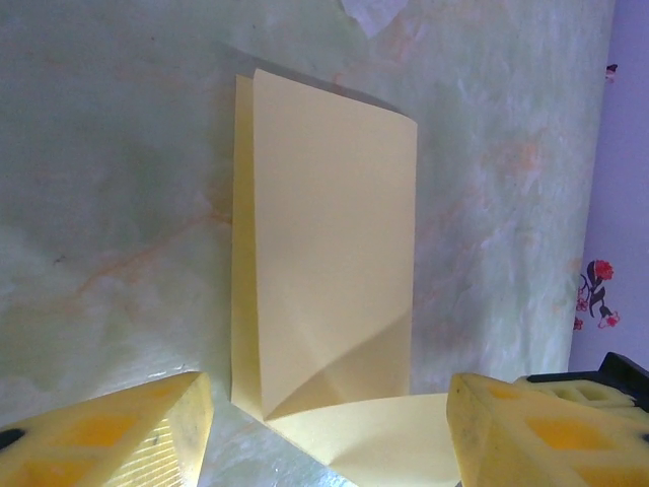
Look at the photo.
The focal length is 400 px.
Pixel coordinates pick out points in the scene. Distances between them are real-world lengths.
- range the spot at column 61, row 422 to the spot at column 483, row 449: 7.7 centimeters
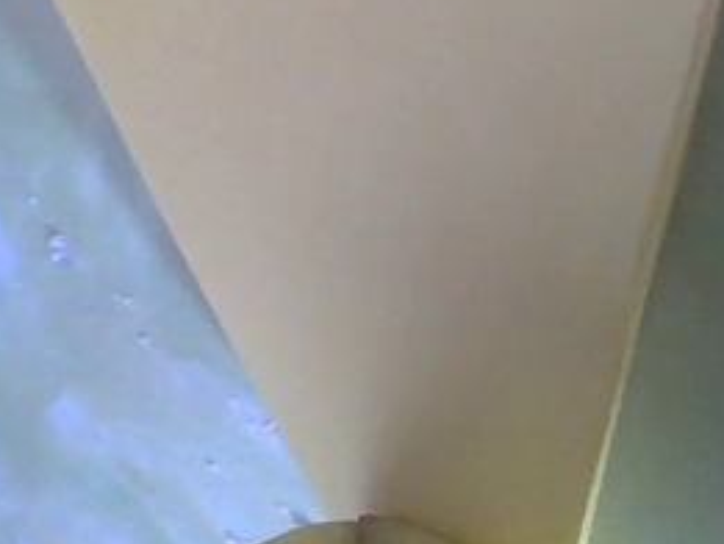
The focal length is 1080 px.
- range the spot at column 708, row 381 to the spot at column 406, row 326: 2.5 centimeters
